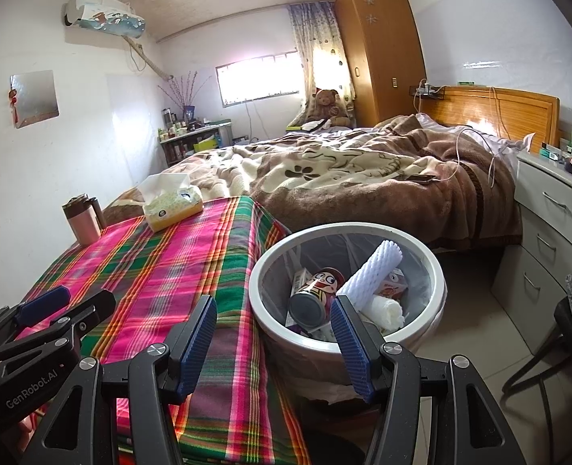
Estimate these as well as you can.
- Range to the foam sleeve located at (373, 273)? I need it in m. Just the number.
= 0.284
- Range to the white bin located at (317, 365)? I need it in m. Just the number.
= 0.213
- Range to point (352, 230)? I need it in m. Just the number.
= 0.389
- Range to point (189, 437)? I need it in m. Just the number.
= 0.131
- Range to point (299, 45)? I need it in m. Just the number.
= 2.100
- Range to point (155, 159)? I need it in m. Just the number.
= 2.237
